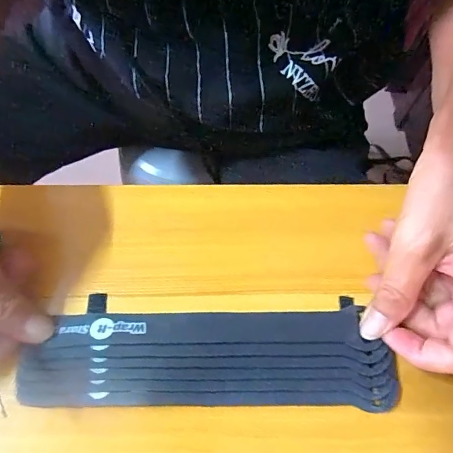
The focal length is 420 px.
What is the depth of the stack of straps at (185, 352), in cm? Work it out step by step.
Edges: (21, 354), (395, 359)
True size ≈ 20.7 cm
Size in pixels = √((395 - 21)² + (359 - 354)²) = 374 px
Depth = focal length · true size / size in pixels = 420 · 20.7 / 374 = 23.2 cm
